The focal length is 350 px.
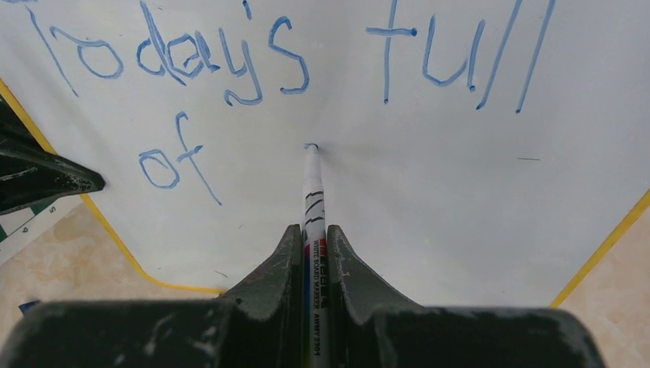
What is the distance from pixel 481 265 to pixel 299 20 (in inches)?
7.69

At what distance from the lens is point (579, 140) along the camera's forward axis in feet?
0.528

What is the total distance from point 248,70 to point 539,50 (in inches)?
4.83

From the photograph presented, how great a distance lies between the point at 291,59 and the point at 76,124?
13.6cm

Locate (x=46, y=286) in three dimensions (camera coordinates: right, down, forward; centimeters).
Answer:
(-28.9, 10.6, 35.9)

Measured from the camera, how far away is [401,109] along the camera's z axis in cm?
16.3

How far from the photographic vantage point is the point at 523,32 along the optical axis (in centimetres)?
13.2

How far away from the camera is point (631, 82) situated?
5.48 inches

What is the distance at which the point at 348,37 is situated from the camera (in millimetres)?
143

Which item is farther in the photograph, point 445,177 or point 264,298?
point 445,177

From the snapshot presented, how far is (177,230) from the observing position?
26.0cm

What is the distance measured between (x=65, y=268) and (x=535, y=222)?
0.426m

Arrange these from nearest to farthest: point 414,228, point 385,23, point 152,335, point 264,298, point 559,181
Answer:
point 152,335
point 264,298
point 385,23
point 559,181
point 414,228

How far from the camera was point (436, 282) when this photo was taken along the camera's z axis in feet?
0.849

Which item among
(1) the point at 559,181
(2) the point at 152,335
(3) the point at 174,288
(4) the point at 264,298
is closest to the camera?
(2) the point at 152,335

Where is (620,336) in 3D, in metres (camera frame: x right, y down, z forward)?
(0.257, 0.133, 0.296)

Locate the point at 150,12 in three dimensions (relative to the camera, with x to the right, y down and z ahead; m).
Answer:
(-0.074, -0.073, 0.147)

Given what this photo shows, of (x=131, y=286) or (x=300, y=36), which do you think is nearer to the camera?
(x=300, y=36)

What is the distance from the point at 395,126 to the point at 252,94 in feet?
0.233

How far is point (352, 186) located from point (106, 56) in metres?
0.140

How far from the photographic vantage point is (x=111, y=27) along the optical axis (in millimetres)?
154

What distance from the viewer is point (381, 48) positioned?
145mm

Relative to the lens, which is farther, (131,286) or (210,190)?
(131,286)
